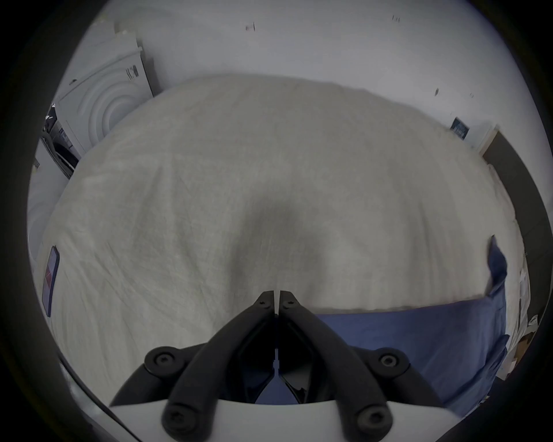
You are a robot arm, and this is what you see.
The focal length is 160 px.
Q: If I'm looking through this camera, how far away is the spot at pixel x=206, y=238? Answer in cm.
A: 15.5 centimetres
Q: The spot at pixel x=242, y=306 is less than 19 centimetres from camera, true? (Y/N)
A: Y
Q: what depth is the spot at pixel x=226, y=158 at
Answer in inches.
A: 8.3 inches
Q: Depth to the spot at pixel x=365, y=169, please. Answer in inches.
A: 8.4 inches
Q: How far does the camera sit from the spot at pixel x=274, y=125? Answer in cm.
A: 26.0 centimetres
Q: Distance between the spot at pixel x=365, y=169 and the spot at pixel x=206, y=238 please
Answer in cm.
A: 23.4 centimetres
